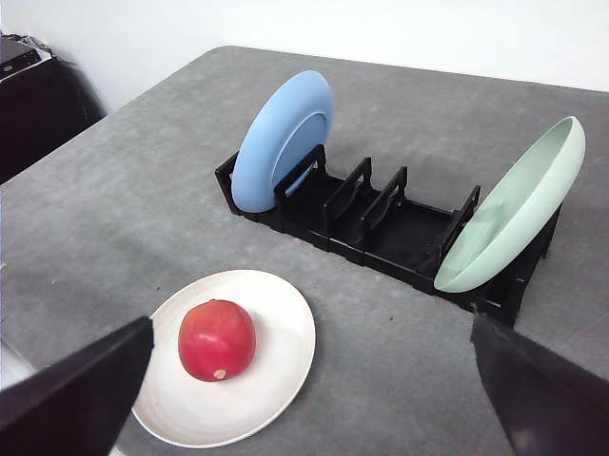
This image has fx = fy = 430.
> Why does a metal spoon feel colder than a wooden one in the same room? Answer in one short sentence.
Metal conducts heat away from your hand faster than wood does.
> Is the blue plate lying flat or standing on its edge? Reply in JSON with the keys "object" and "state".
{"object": "blue plate", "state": "standing on its edge"}
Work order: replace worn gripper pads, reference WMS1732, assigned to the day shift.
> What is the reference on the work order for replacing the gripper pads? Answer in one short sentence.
The work order reference is WMS1732.
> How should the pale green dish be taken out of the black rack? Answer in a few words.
Grip its rim and lift upward
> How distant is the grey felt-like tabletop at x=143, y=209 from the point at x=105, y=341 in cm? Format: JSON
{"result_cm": 62}
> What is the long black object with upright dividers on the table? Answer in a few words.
A dish rack
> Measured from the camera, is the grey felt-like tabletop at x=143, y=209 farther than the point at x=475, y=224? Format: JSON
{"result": true}
